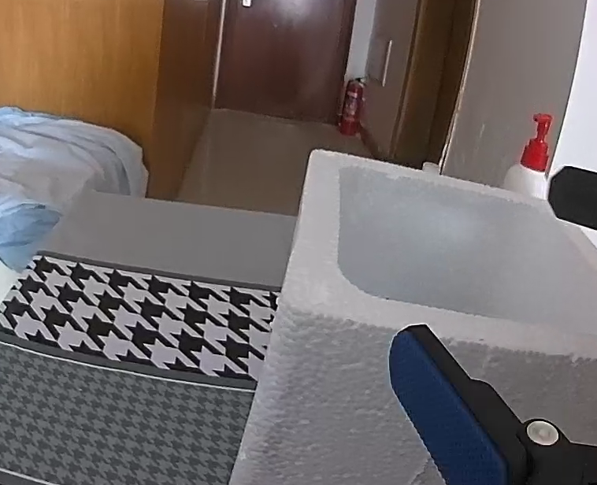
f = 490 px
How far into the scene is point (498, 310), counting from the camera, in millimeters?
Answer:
320 mm
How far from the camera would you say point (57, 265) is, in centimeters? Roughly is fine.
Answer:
41 cm
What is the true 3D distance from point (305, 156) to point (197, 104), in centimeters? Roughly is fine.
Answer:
89 cm
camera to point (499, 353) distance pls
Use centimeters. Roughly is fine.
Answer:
16 cm
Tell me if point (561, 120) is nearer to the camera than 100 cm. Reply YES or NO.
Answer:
NO
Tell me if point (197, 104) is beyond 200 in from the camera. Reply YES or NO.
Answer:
NO
